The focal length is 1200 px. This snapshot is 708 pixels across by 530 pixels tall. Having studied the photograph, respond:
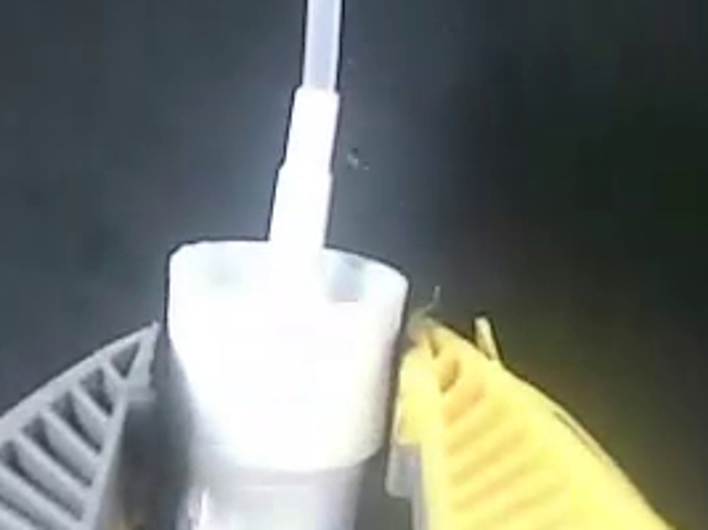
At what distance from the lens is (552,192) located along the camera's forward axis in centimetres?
15.8

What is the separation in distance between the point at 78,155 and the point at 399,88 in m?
0.047

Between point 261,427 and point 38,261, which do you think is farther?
point 38,261

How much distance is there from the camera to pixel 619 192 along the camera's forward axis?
15.6 centimetres

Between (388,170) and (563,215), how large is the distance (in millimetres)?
24

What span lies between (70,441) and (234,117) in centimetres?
6.7

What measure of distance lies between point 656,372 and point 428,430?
0.052 m

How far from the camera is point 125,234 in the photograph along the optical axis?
0.561 ft

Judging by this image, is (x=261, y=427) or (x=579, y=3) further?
(x=579, y=3)

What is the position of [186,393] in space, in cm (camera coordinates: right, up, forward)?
(-1.7, -1.3, 12.0)

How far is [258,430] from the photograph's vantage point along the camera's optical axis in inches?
4.63

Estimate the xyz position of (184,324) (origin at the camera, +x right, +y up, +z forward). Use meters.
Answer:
(-0.017, -0.006, 0.120)

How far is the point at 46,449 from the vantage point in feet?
0.371

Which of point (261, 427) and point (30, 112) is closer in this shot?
point (261, 427)

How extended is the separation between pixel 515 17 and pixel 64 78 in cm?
6.4

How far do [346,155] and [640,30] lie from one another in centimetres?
4.2

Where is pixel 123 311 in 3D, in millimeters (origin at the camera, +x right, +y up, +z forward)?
(-33, -7, 173)

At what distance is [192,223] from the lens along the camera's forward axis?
0.169 m

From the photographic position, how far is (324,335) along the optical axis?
0.115 metres

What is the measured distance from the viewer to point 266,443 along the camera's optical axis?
11.8cm

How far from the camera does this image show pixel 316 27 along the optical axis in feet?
0.524
